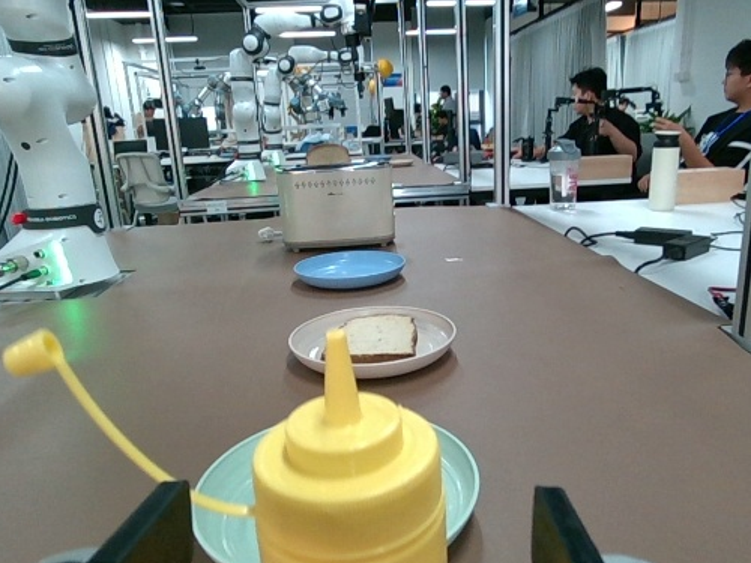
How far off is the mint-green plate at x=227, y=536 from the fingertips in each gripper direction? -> 10.2 cm to the left, 12.3 cm down, 19.5 cm forward
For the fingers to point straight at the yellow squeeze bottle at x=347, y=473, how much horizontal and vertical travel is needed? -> 0.6 cm to the left, 0.5 cm up
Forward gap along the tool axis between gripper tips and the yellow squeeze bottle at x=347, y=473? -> approximately 0.6 cm
